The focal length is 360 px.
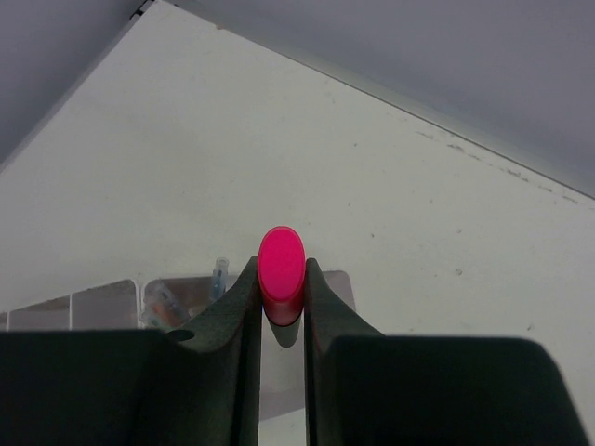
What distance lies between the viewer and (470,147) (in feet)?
1.43

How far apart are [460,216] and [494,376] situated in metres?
0.40

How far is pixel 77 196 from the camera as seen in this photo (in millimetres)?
367

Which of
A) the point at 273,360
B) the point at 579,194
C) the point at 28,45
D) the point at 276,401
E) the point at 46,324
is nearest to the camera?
the point at 46,324

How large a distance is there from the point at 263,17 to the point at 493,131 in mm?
323

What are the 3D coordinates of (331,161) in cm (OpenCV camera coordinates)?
(3.2, -7.3, 40.9)

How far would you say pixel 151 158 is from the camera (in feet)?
1.27

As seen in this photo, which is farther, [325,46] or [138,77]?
[325,46]

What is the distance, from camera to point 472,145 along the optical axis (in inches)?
17.15

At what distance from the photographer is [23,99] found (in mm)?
394

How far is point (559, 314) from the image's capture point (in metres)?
0.38

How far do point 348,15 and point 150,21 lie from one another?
0.813 feet

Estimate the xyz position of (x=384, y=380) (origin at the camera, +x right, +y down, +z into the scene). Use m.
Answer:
(0.009, 0.017, 0.039)

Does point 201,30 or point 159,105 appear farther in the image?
point 201,30

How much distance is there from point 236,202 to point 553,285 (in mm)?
351

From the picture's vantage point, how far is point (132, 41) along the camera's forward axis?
17.21 inches

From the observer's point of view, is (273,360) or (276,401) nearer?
(276,401)

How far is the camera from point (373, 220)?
0.39m

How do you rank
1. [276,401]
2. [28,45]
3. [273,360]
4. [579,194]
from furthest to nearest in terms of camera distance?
[579,194] > [28,45] > [273,360] > [276,401]

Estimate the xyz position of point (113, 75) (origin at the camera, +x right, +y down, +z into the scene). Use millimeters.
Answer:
(-221, -175, 418)

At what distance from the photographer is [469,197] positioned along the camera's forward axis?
411 mm

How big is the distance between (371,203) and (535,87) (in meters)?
0.21

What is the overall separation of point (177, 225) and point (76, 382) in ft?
1.13
